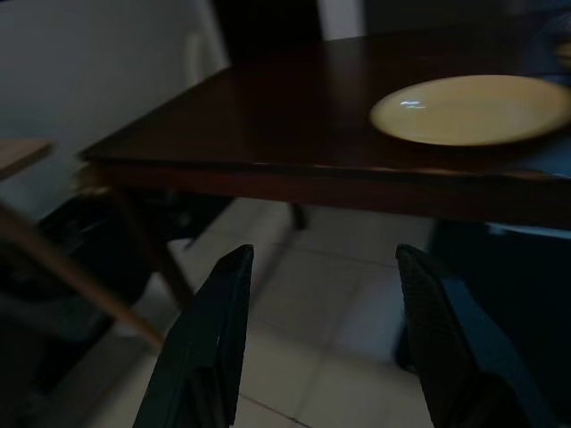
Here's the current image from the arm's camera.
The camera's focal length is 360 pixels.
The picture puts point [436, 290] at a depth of 82 mm.
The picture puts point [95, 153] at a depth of 687 mm.
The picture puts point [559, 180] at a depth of 322 mm.
